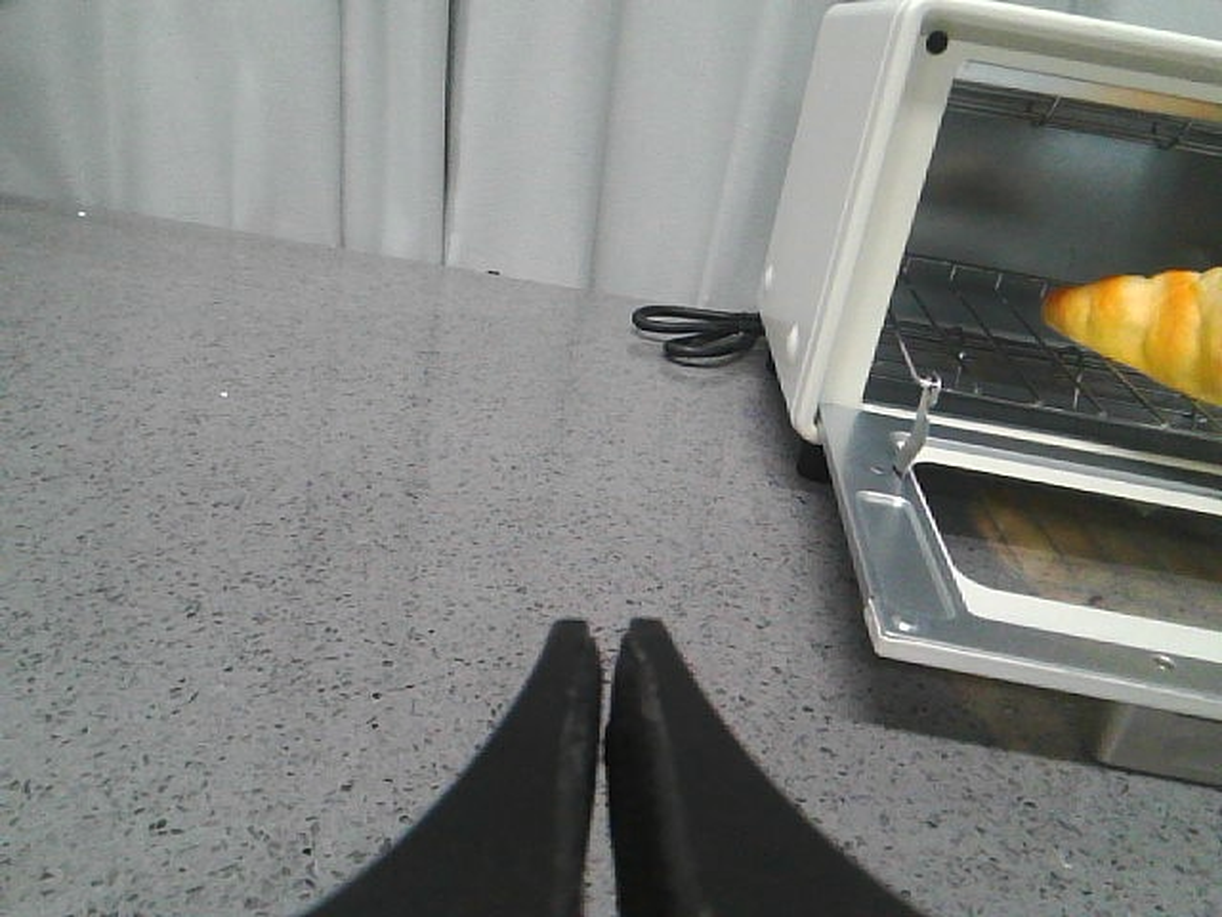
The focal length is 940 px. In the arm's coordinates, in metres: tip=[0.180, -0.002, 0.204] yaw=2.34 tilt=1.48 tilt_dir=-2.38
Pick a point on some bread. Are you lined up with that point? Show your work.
Bread: pixel (1152, 323)
Spot straight below the gripper: below the image
Offset right in the image: about 0.221 m
Offset up in the image: about 0.262 m
Image right, in the arm's axes = (cos(yaw), sin(yaw)) = (cos(2.34), sin(2.34)) = (-0.696, 0.718)
Image up, in the arm's axes = (-sin(yaw), cos(yaw)) = (-0.718, -0.696)
Move = offset right * image right + offset up * image up = 0.221 * (-0.696, 0.718) + 0.262 * (-0.718, -0.696) = (-0.342, -0.024) m
New position = tip + move = (0.180, -0.002) + (-0.342, -0.024) = (-0.162, -0.026) m
Length of the move = sqrt((-0.342)^2 + (-0.024)^2) = 0.343 m
Lined up (within 0.02 m)? 0.343 >= 0.02, so no
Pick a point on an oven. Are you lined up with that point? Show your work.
Oven: pixel (1012, 520)
Spot straight below the gripper: below the image
Offset right in the image: about 0.201 m
Offset up in the image: about 0.264 m
Image right, in the arm's axes = (cos(yaw), sin(yaw)) = (cos(2.34), sin(2.34)) = (-0.696, 0.718)
Image up, in the arm's axes = (-sin(yaw), cos(yaw)) = (-0.718, -0.696)
Move = offset right * image right + offset up * image up = 0.201 * (-0.696, 0.718) + 0.264 * (-0.718, -0.696) = (-0.329, -0.039) m
New position = tip + move = (0.180, -0.002) + (-0.329, -0.039) = (-0.149, -0.041) m
Length of the move = sqrt((-0.329)^2 + (-0.039)^2) = 0.331 m
Lined up (within 0.02 m)? 0.331 >= 0.02, so no
